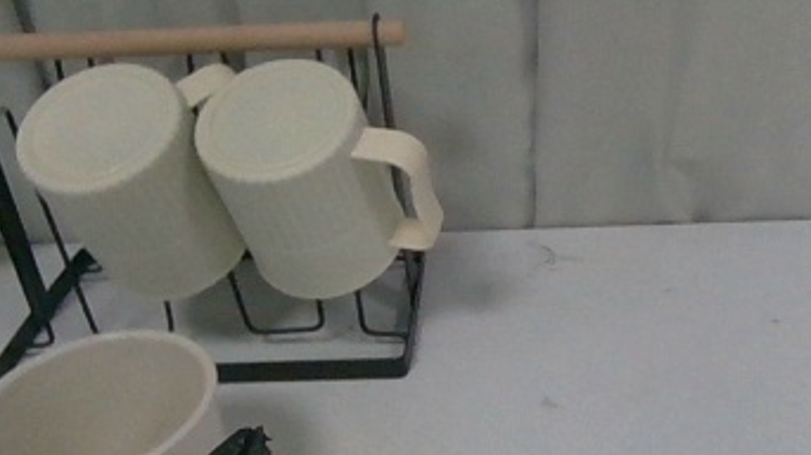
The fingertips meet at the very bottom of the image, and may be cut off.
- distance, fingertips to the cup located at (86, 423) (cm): 38
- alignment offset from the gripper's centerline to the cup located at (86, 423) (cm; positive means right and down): [-21, 21]
